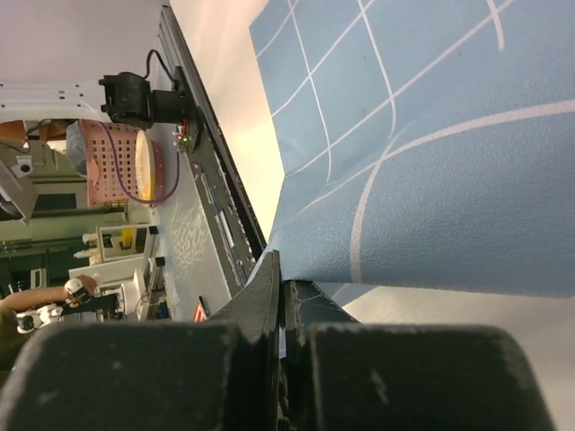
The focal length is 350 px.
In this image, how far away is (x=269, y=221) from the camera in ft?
1.48

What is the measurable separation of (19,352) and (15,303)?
0.14 metres

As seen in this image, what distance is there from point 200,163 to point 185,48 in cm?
25.6

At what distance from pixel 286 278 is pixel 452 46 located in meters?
0.20

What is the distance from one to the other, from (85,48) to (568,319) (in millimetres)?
1013

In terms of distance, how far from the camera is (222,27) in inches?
21.07

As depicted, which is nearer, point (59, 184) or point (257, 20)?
point (257, 20)

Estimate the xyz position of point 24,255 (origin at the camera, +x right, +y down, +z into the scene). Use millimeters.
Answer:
(-4232, 625, 5589)

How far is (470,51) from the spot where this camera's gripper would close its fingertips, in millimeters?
178

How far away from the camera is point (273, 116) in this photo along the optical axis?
0.42 meters

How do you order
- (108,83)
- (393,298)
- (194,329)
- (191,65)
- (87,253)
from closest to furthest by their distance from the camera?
(194,329)
(393,298)
(108,83)
(191,65)
(87,253)

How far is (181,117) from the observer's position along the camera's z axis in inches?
26.96

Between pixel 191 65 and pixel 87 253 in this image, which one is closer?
pixel 191 65

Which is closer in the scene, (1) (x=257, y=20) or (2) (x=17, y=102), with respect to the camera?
(1) (x=257, y=20)

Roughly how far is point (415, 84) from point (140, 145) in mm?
893

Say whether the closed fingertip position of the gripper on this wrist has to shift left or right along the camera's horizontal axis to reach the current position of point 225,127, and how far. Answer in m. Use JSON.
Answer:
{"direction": "left", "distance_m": 0.097}

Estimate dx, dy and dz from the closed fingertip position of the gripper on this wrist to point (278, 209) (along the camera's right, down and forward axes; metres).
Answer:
(-0.009, -0.025, 0.279)

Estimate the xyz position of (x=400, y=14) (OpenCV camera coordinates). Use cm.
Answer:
(8.3, -14.8, 25.5)

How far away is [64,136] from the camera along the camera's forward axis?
3.340 ft

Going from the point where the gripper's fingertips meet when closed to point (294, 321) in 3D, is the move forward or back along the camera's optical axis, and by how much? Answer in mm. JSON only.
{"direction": "back", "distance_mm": 72}

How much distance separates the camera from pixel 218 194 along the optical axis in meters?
0.59

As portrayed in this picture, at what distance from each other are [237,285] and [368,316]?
0.28 meters

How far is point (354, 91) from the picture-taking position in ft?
0.99

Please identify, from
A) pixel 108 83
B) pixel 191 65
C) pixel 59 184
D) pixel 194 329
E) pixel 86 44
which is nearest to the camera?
pixel 194 329

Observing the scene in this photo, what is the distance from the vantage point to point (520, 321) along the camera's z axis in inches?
7.91

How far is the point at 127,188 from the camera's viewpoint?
113.4 cm

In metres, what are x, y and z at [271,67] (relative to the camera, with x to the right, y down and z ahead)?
(-0.019, -0.176, 0.414)
